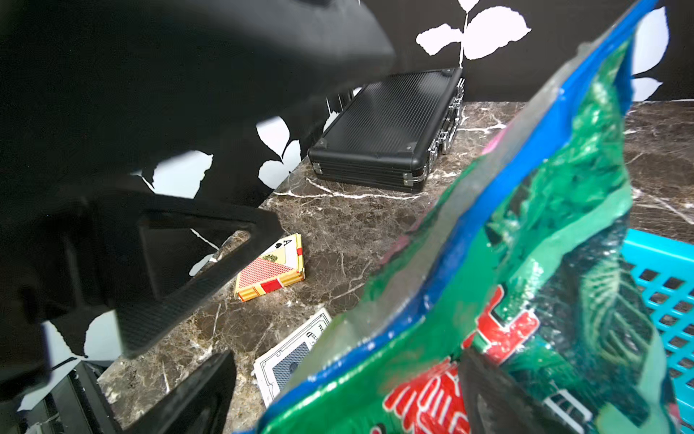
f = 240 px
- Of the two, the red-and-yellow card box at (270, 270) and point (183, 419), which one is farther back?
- Farther: the red-and-yellow card box at (270, 270)
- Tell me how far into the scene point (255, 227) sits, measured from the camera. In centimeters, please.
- 11.8 cm, roughly.
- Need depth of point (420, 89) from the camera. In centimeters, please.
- It's about 46.9 cm away.
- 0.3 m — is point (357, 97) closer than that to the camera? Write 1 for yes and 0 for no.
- 0
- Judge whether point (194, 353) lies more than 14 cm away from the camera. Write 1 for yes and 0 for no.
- 1
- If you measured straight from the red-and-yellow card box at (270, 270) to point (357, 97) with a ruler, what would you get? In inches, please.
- That's roughly 15.2 in.
